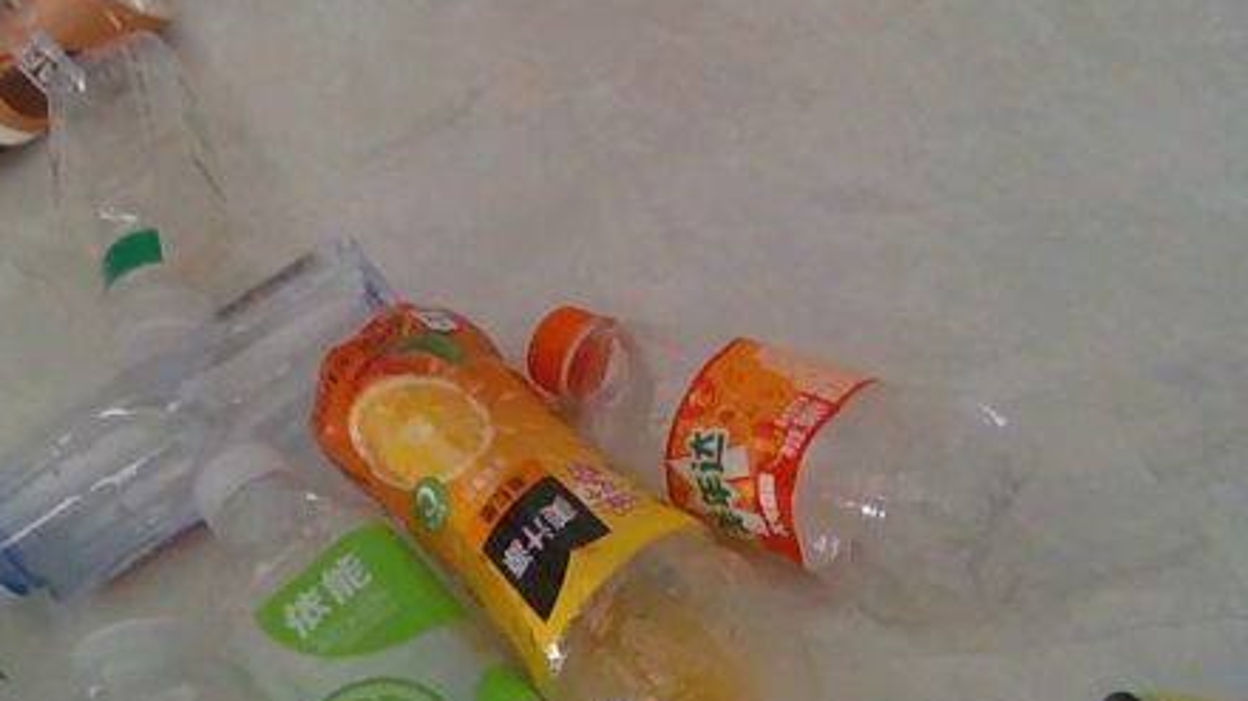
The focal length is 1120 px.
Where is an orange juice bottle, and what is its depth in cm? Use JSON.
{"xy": [656, 639], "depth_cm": 27.8}
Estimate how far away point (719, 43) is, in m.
0.459
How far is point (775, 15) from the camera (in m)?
0.459
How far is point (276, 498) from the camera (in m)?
0.345
